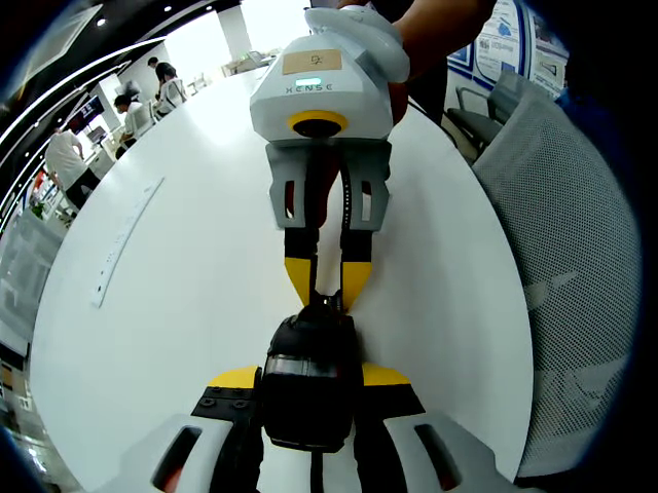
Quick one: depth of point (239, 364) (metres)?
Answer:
About 0.164m
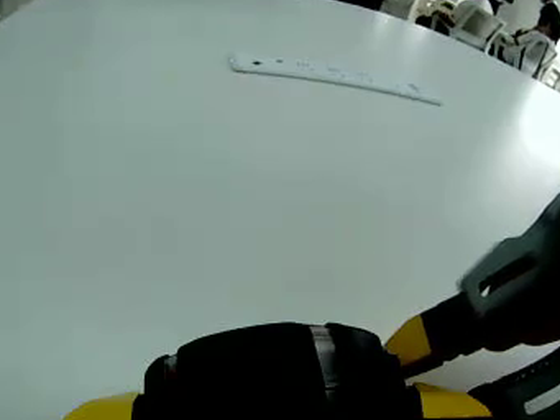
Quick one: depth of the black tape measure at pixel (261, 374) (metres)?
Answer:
About 0.077m
